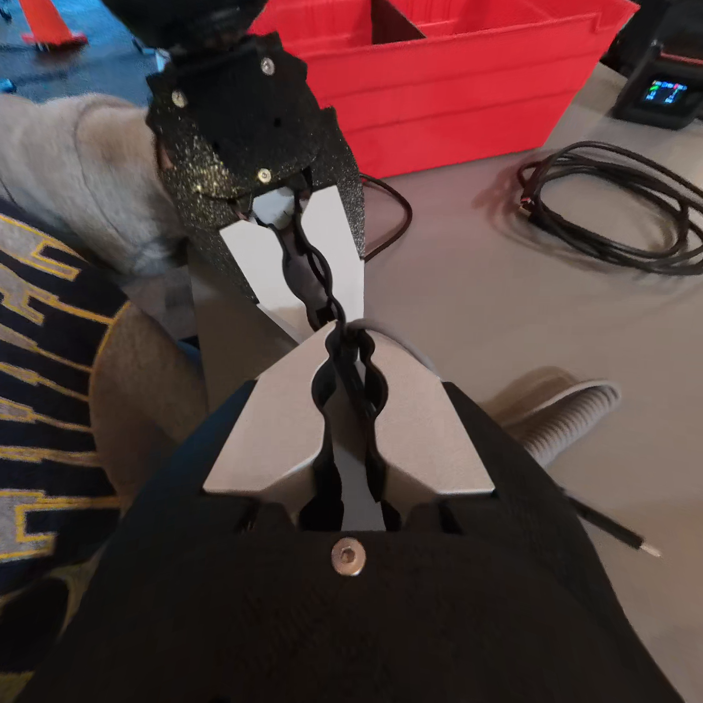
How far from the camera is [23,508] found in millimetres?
133

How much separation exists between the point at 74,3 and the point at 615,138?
4.64 metres

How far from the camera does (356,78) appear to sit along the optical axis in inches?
8.18

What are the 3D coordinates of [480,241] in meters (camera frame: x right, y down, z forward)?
(0.110, -0.094, 0.252)

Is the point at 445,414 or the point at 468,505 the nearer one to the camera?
the point at 468,505

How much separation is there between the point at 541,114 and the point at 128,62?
3.14 meters

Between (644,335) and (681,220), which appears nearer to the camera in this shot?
(644,335)

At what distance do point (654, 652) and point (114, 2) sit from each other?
0.961 ft

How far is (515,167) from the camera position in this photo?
30.0cm

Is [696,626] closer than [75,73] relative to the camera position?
Yes

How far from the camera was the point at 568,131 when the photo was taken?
330 mm

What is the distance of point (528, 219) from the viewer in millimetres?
264

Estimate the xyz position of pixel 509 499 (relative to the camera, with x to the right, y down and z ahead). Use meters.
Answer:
(0.033, 0.031, 0.062)

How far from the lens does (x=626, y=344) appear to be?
20.5 cm

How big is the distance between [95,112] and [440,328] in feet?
0.90

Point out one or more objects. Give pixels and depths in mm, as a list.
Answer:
- hub [355,388]: 183 mm
- grey coil [562,414]: 168 mm
- loose black plug [624,540]: 150 mm
- small screen [661,91]: 307 mm
- red bin [456,83]: 229 mm

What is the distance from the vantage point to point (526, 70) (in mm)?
236

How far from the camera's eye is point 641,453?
17.2 cm
